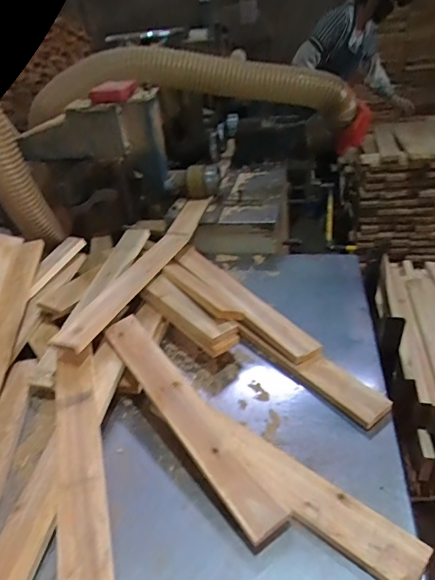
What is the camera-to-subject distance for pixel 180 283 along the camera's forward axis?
104.4cm

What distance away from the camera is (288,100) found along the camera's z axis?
63.00 inches

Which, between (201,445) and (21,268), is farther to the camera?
(21,268)

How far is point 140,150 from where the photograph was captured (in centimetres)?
132.6

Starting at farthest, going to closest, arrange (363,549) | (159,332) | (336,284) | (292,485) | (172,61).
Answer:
(172,61)
(336,284)
(159,332)
(292,485)
(363,549)

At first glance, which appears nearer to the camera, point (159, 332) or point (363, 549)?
point (363, 549)

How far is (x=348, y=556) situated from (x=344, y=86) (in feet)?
5.13

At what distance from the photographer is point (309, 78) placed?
1.62 m

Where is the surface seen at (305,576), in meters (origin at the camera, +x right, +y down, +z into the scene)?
(0.119, 0.386, 0.553)

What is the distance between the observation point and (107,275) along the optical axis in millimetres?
1060

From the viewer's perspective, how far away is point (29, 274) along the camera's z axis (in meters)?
1.08

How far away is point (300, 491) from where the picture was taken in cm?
62.9

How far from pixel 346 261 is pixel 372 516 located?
759 mm

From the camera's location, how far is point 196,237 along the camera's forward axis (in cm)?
136.1

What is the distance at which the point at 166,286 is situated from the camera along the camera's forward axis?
1.04 metres

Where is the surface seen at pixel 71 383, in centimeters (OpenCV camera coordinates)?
(-28.4, 18.3, 80.1)

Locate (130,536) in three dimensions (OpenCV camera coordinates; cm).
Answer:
(-13.3, 37.3, 62.1)

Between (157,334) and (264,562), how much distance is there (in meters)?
0.55

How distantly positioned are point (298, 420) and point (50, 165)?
126.0 centimetres

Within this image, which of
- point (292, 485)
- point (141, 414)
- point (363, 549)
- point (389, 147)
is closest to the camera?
point (363, 549)

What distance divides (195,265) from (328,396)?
0.55 metres

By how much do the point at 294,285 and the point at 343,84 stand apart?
3.027ft
